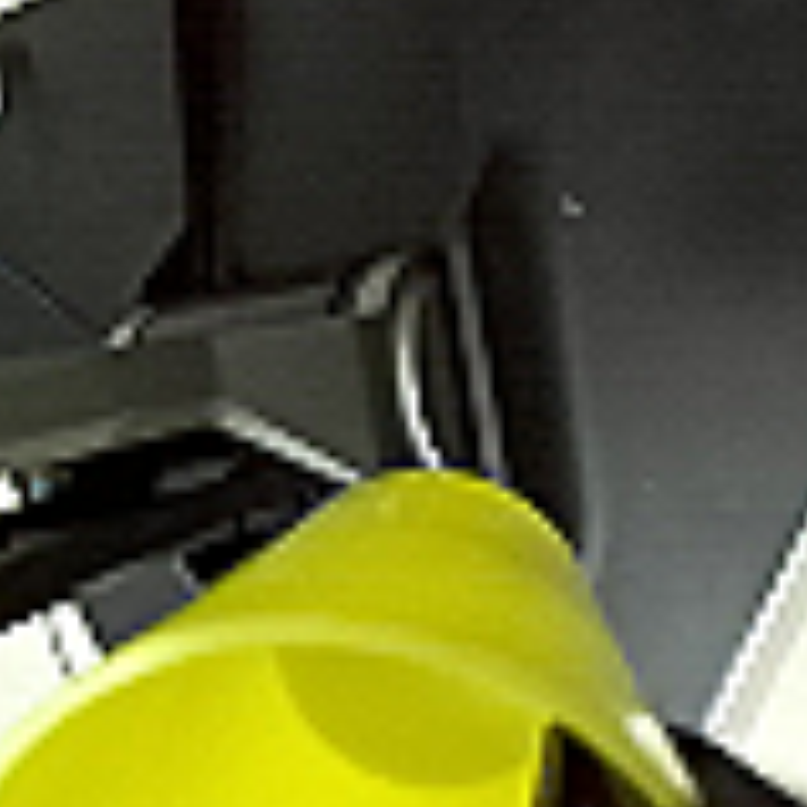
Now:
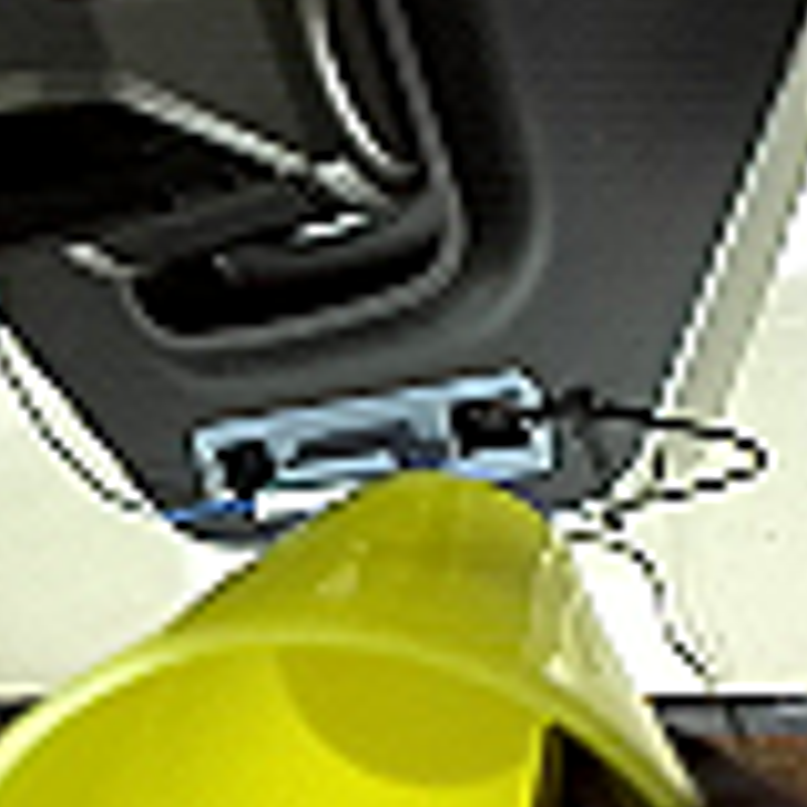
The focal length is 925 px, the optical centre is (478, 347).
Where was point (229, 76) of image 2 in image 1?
[322, 407]
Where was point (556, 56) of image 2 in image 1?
[623, 403]
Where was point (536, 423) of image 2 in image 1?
hidden
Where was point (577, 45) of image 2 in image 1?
[643, 398]
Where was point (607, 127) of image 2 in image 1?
[664, 478]
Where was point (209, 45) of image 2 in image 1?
[309, 375]
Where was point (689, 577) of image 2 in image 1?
out of view
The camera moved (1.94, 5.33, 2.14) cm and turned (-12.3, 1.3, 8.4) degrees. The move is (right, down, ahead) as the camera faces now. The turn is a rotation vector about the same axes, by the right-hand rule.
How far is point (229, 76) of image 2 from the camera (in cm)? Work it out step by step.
Match in image 1: (322, 407)
Lens distortion: small
Without the rotation = (322, 407) rotated by (12.3, -1.3, -8.4) degrees = (295, 232)
Parallax in y = 232 - 76 = 156 px
Pixels from centre = 232 - 347 = -115 px
Depth = (focal length · move down - pixels from centre · move ahead) / parallax = (925 · 5.33 - (-115) · 2.14) / 156 = (4930.25 - (-246.1)) / 156 = 5176.35 / 156 = 33.2 cm
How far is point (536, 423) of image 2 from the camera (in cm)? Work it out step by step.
Match in image 1: hidden, so can't triangulate
Depth ≈ 44.4 cm
